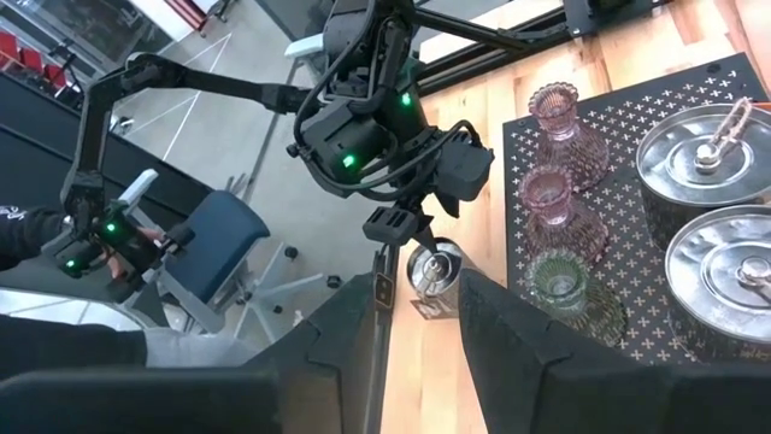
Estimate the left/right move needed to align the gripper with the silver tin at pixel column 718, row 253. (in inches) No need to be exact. Probably 7 inches to the right.
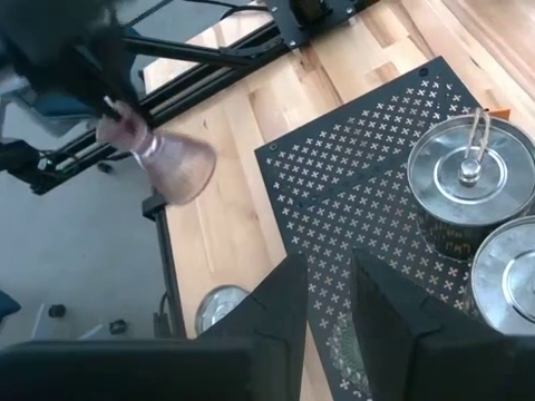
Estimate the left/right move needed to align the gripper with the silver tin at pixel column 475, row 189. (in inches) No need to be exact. Probably 4 inches to the right.
